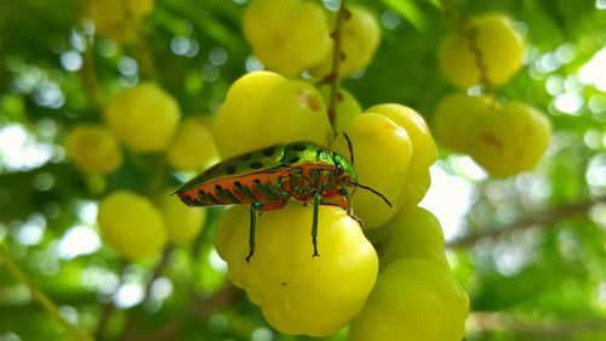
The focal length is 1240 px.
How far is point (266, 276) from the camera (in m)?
0.15
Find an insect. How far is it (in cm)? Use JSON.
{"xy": [279, 181], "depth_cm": 14.4}
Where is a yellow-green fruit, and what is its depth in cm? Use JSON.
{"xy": [296, 267], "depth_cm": 14.3}
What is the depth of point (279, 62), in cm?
20.4
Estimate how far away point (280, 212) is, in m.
0.15
